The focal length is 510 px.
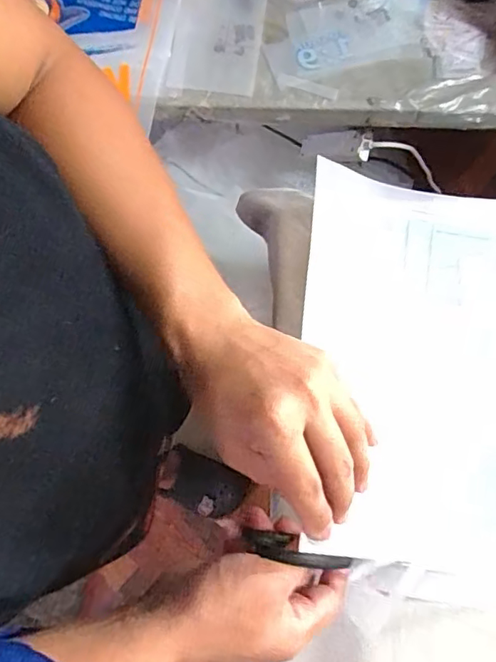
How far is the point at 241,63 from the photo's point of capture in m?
0.607

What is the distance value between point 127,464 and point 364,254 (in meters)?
0.246

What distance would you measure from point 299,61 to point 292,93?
52 millimetres

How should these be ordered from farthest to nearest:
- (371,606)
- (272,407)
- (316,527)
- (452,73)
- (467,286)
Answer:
(452,73), (467,286), (371,606), (316,527), (272,407)

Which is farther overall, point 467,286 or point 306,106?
point 306,106

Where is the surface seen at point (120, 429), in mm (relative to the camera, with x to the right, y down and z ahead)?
(-82, 62, 355)

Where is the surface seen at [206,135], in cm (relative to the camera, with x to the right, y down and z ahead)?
(-7.3, -35.9, 90.2)

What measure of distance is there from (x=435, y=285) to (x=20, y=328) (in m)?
0.320

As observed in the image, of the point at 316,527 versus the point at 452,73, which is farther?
the point at 452,73

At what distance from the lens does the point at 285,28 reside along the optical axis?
0.615 m

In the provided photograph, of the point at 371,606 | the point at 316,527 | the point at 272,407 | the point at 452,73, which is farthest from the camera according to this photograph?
the point at 452,73

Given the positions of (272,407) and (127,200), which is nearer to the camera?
(272,407)

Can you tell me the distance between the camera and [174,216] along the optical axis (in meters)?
0.327

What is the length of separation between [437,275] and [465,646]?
0.905 feet

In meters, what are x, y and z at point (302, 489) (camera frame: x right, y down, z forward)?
(0.030, 0.082, 0.285)

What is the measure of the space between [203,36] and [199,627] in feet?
2.012

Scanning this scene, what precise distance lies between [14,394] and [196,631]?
0.171 m

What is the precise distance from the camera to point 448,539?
1.317ft

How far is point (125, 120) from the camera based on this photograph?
322mm

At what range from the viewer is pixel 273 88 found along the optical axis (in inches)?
23.48

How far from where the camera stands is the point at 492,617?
38.9 cm

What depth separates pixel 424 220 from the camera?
421mm

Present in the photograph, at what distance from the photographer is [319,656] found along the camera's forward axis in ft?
1.295
